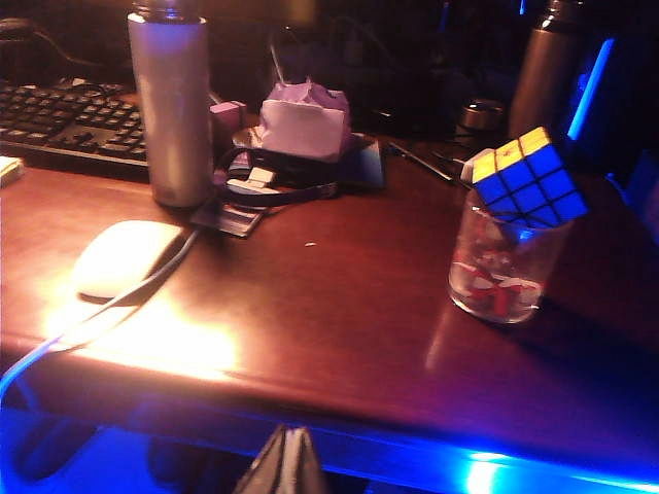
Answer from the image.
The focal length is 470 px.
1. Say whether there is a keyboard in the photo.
Yes, there is.
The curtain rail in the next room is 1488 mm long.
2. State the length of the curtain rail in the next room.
The curtain rail is 1488 mm long.
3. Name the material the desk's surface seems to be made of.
Polished wood
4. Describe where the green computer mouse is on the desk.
The computer mouse is white rather than green, and it is on the left side of the desk.
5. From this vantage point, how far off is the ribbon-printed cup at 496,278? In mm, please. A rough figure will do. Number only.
355
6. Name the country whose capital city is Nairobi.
Nairobi is the capital of Kenya.
